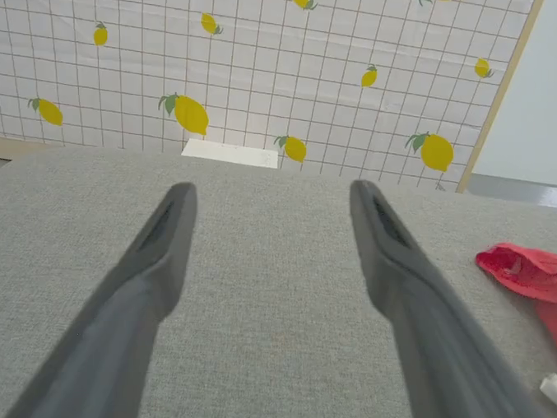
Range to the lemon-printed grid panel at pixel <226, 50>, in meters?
Around 0.857m.

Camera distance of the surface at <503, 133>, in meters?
Around 1.166m.

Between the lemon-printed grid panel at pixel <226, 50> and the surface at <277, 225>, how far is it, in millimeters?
Around 628mm.

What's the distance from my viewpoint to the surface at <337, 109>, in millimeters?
Around 936mm.

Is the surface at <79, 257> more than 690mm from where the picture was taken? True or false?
False.

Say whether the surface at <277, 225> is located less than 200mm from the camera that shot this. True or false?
False.

